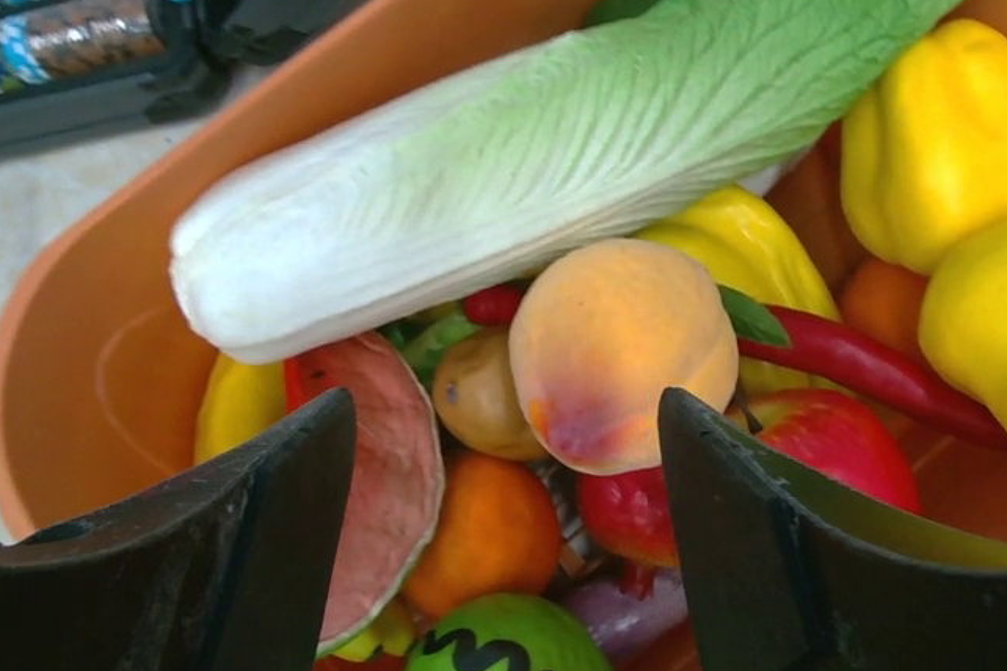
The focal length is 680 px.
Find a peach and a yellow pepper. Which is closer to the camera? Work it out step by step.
Peach: at (623, 340), depth ≈ 20.3 cm
Yellow pepper: at (952, 132), depth ≈ 24.2 cm
Comparison: 20.3 < 24.2
Closer: peach
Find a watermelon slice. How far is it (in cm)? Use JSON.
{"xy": [383, 461], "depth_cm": 26.3}
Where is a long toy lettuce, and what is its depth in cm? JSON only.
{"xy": [565, 132], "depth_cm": 22.5}
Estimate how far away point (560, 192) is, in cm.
22.6
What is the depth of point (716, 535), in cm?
10.8
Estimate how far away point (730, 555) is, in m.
0.102
